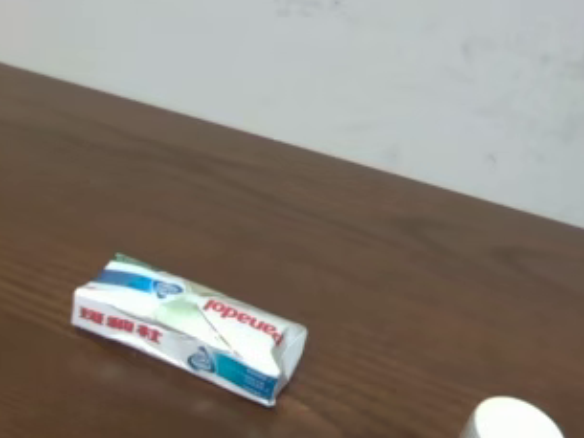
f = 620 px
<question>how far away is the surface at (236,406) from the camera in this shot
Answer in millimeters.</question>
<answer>Maybe 323 mm.</answer>
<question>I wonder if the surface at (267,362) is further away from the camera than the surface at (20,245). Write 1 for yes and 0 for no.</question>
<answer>0</answer>
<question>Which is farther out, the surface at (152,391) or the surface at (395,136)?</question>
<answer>The more distant is the surface at (395,136).</answer>
